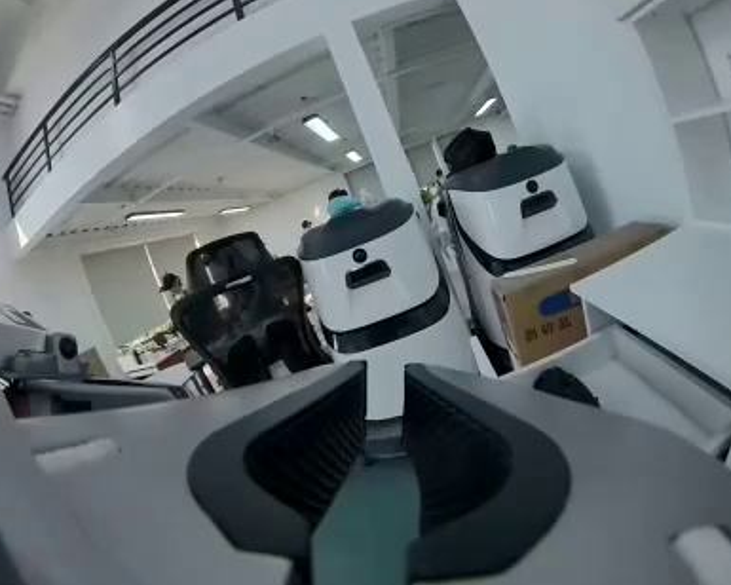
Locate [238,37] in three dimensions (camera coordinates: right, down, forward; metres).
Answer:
(-0.959, -1.729, 1.443)

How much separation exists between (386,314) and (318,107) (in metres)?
2.768

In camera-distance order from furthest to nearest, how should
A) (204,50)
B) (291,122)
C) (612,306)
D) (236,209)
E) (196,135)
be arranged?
1. (236,209)
2. (291,122)
3. (196,135)
4. (204,50)
5. (612,306)

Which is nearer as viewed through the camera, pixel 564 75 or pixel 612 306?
pixel 612 306

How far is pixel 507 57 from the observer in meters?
1.121

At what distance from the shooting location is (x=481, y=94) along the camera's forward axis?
3.788 metres

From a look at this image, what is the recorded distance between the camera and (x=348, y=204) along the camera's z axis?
1.057 meters

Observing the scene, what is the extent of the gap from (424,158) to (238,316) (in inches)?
211.33

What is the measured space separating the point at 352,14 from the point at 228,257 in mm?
1763

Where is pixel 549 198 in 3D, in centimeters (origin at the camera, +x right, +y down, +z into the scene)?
(71.3, -34.0, 93.2)

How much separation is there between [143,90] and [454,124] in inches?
215.46

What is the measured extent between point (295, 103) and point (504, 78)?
2311mm

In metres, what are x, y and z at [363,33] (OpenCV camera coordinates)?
(-0.054, -1.851, 1.547)

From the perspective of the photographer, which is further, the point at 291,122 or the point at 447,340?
the point at 291,122

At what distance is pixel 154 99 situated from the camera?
165.0 cm

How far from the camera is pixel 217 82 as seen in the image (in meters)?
1.583

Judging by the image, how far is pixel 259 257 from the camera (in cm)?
107.8

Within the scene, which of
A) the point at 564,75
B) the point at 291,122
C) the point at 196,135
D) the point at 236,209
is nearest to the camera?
the point at 564,75

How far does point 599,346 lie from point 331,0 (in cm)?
232.5

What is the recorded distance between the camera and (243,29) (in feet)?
4.651

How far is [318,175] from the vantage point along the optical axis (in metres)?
5.019

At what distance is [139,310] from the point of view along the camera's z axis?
177.33 inches

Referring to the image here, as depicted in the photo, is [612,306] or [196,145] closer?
[612,306]
